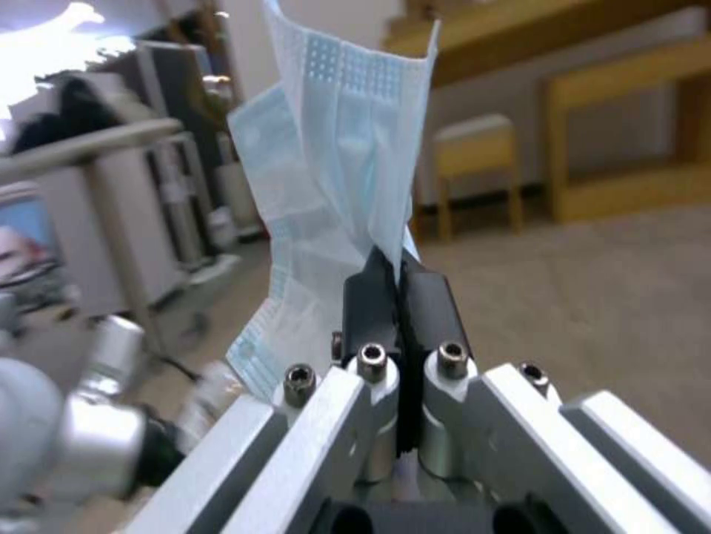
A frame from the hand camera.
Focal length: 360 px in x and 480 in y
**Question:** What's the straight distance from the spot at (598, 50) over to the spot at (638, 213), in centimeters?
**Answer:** 73.4

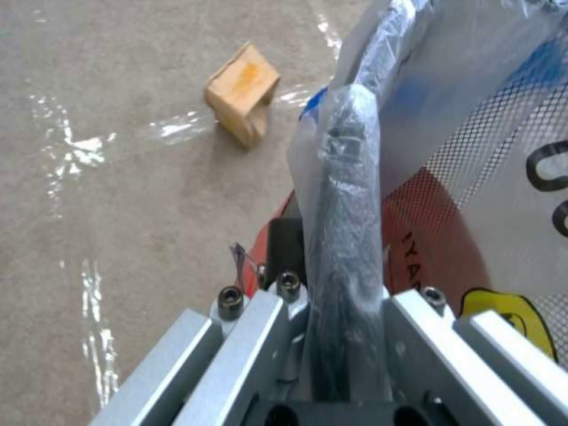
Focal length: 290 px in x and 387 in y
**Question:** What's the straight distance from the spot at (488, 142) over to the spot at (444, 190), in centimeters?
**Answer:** 3.4

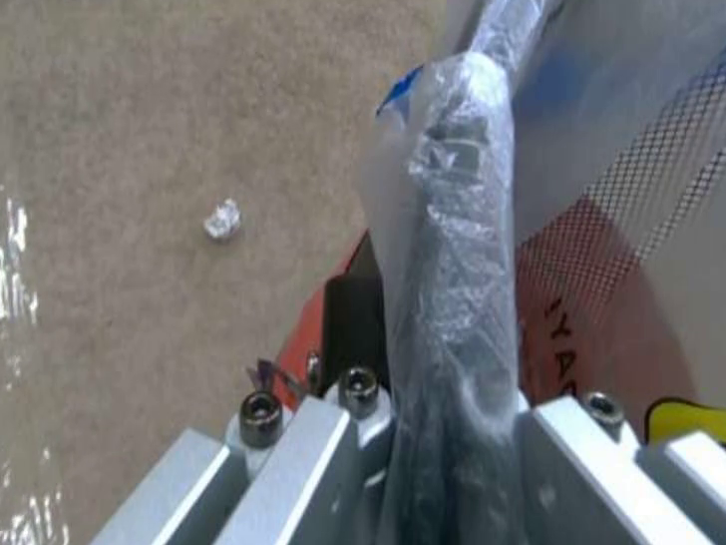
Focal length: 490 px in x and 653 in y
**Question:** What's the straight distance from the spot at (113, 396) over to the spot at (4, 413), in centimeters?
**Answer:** 7.7

